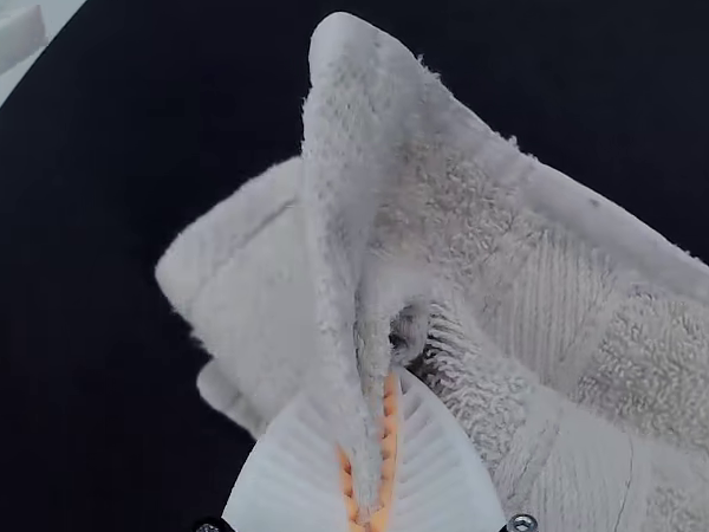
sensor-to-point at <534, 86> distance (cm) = 20.8
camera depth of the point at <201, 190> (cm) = 25.6
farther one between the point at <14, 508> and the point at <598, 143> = point at <14, 508>
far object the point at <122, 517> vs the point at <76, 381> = point at <76, 381>
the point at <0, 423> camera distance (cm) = 26.2
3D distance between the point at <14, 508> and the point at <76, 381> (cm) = 7.4
